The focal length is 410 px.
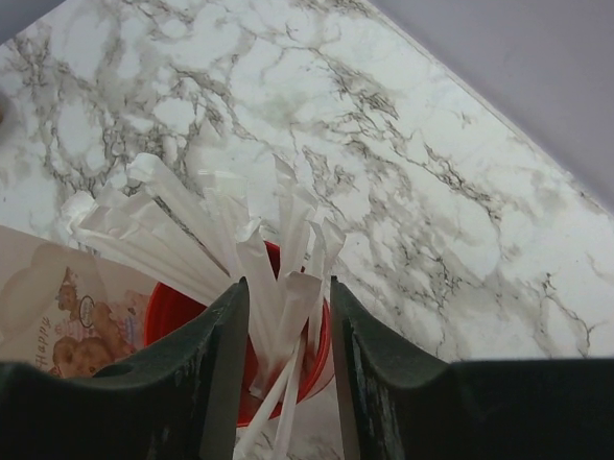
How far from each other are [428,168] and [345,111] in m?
0.11

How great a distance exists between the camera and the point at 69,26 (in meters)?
0.54

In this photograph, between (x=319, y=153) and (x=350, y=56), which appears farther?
(x=350, y=56)

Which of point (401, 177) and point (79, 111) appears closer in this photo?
point (401, 177)

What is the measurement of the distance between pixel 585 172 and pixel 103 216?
39.4cm

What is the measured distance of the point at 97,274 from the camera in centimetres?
26.2

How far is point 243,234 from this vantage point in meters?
0.18

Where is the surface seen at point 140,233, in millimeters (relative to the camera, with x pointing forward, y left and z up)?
(204, 83, -2)

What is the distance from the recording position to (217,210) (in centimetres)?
18.3

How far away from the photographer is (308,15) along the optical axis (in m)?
0.48

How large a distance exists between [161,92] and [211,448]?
1.544 ft

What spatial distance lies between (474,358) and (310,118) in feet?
0.93

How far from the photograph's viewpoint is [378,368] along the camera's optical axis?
0.07 m

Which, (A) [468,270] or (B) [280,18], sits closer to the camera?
(A) [468,270]

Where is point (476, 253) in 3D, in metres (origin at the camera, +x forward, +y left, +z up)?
(0.368, -0.153, -0.022)

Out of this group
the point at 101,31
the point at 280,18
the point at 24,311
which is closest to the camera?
the point at 24,311

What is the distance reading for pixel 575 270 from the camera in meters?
0.35

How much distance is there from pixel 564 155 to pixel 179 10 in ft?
1.55

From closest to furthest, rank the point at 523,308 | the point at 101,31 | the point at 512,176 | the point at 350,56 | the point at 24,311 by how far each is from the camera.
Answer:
the point at 24,311 → the point at 523,308 → the point at 512,176 → the point at 350,56 → the point at 101,31

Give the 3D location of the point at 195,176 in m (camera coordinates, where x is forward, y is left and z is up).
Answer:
(0.437, 0.118, 0.057)

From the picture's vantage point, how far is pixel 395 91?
435 mm

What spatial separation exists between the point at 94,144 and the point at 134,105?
0.210 ft

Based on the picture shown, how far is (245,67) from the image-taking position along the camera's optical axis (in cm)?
47.4
